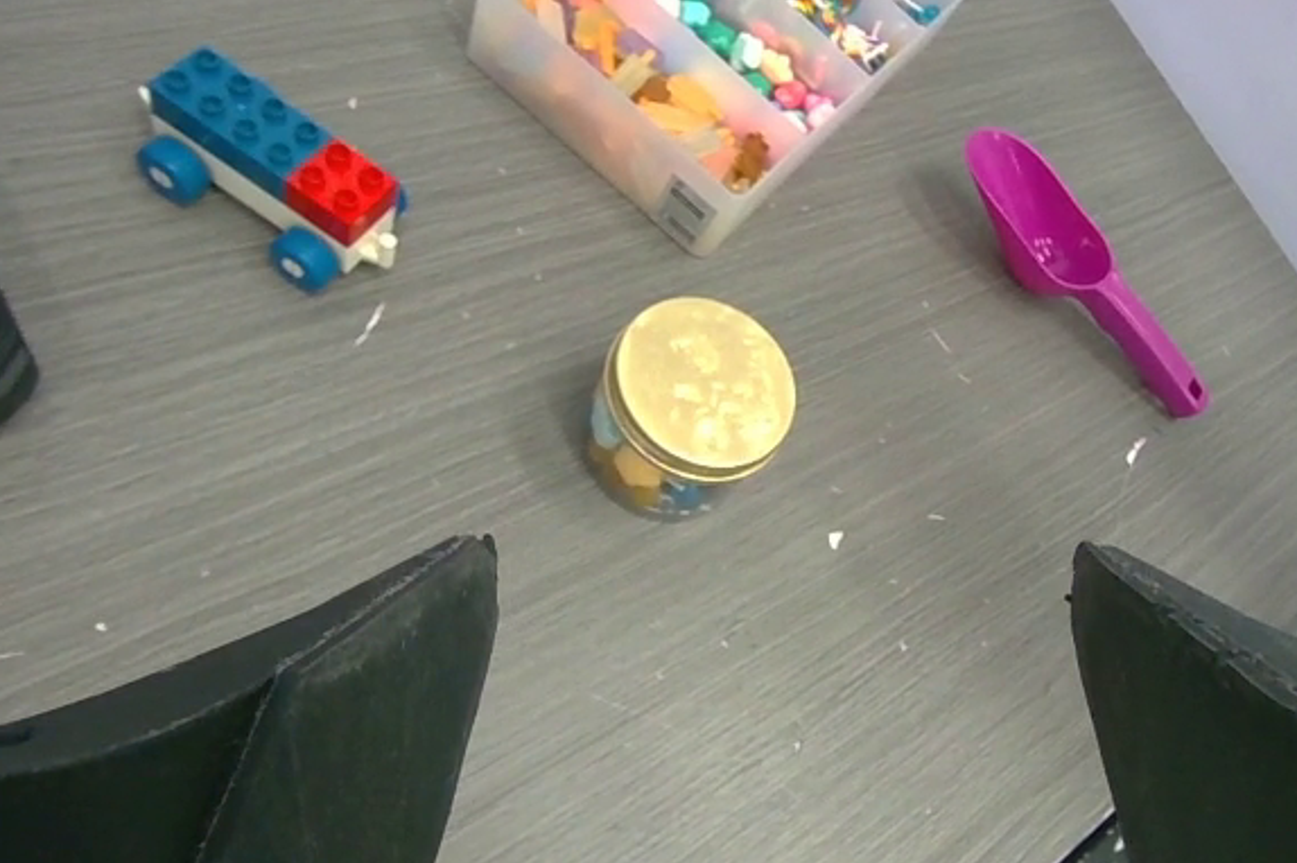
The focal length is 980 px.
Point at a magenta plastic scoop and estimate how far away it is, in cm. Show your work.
Pixel: (1060, 258)
Endpoints: (969, 139), (1183, 417)
Size in pixels = sqrt((1183 - 969)^2 + (417 - 139)^2) = 351 px
Real size: about 22.6 cm
Distance from the camera = focal length * real size / size in pixels = 980 * 22.6 / 351 = 63.1 cm
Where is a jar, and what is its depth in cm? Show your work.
Pixel: (694, 401)
Endpoints: (604, 486), (762, 328)
Size in pixels = sqrt((762 - 604)^2 + (486 - 328)^2) = 223 px
Real size: about 10.1 cm
Distance from the camera = focal length * real size / size in pixels = 980 * 10.1 / 223 = 44.4 cm
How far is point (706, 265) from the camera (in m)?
0.529
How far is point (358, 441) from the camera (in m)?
0.412
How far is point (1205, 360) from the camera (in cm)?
68.5
